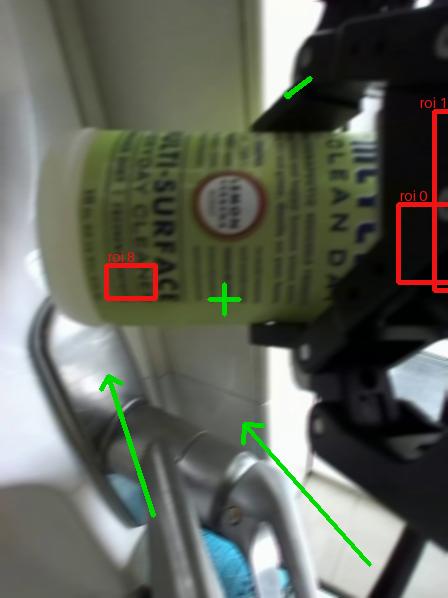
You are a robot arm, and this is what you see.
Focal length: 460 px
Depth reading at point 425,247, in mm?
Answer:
73
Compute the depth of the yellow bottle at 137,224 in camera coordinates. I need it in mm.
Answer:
130
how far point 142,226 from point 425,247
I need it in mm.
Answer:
80
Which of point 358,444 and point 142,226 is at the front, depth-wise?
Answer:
point 358,444
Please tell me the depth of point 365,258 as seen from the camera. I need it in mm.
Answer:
91
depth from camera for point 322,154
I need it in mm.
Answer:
131
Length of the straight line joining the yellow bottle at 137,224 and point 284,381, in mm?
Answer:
238
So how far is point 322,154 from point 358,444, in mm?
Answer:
80
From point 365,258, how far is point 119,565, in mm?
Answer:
395
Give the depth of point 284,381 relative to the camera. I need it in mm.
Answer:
341
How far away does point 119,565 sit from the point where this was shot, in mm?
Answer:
383
